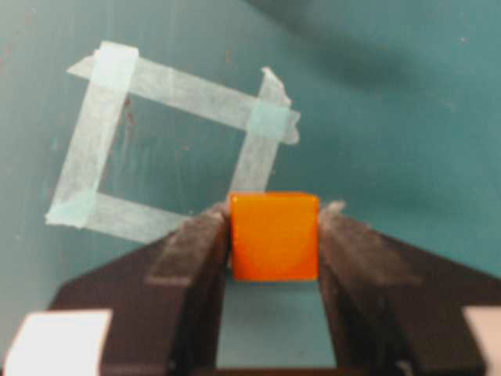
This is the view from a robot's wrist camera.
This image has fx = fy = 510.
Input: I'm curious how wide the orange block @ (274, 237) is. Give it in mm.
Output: That'd be about 25 mm.
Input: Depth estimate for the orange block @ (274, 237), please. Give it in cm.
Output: That's 14.6 cm.
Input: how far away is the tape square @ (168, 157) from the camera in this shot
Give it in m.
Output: 0.163 m.
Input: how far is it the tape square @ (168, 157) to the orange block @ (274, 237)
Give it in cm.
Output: Looks like 4.5 cm.
